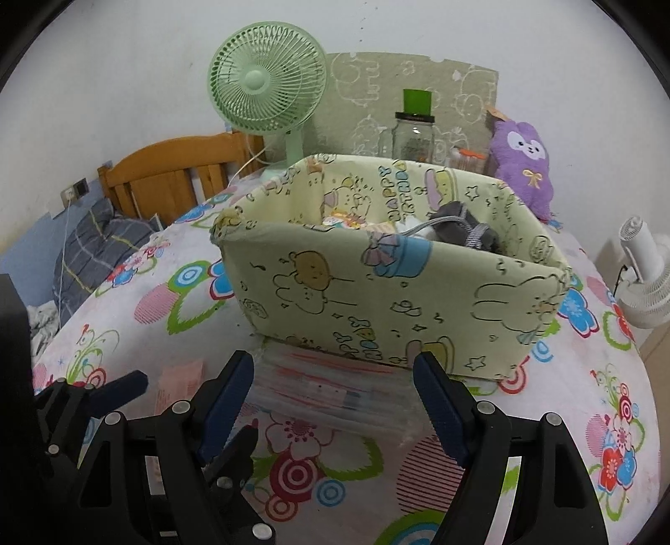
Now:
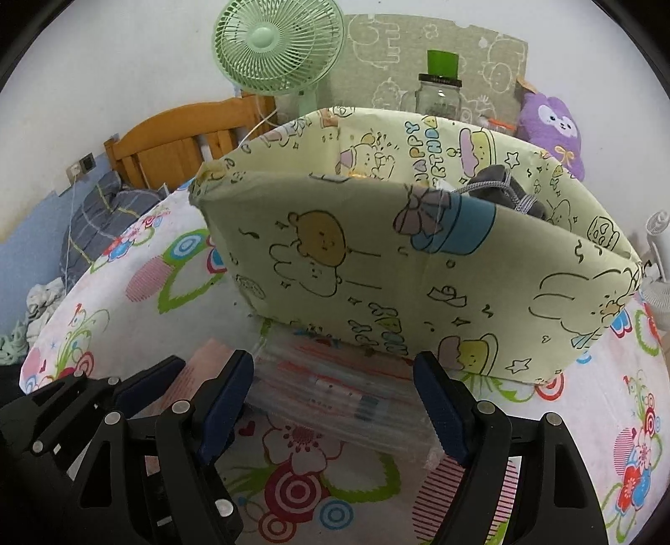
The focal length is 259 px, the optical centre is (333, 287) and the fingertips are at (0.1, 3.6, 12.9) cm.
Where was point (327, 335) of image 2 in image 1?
[317, 347]
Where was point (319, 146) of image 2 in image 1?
[306, 190]
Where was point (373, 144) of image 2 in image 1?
[352, 186]
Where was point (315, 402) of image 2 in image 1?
[309, 399]
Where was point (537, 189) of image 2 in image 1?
[495, 216]
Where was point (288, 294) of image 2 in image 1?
[286, 313]
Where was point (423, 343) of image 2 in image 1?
[393, 348]
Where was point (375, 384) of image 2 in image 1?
[357, 380]
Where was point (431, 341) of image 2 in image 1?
[398, 345]
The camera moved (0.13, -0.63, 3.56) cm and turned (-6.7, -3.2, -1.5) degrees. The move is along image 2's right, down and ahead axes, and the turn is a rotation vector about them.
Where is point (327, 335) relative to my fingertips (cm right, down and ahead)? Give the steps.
Same point in image 1: (317, 347)
Lens distortion: small
Corrected for the turn = (317, 347) rotated by (6.7, 3.2, 1.5) degrees = (331, 315)
Shift in y = 315 − 335 = -20 px
Pixels from centre = 315 − 287 = 28 px
Depth = (focal length × move down − pixels from centre × move ahead) / shift = (259 × (-0.63) − 28 × 3.56) / (-20) = (-163.17 − 99.68) / (-20) = -262.85 / (-20) = 13.1 cm
Right of the camera = (x − centre x) × depth / focal length = (327 − 333) × 13.1 / 259 = -0.3 cm
Down from the camera = (y − centre y) × depth / focal length = (335 − 287) × 13.1 / 259 = 2.4 cm
From the fingertips = (right, down, depth) − fingertips = (-0.3, 2.4, 13.1) − (0.1, 3.6, 12.9) = (-0.4, -1.2, 0.2) cm
Between the fingers? maybe
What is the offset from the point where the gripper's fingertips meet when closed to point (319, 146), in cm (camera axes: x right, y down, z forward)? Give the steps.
Same point in image 1: (306, 190)
Lens distortion: too large to triangulate
Estimated depth ≈ 17.8 cm
Right of the camera ≈ -1.1 cm
Down from the camera ≈ -10.8 cm
From the fingertips = (right, down, depth) − fingertips = (-1.1, -10.8, 17.8) − (0.1, 3.6, 12.9) = (-1.2, -14.4, 4.9) cm
Between the fingers? no
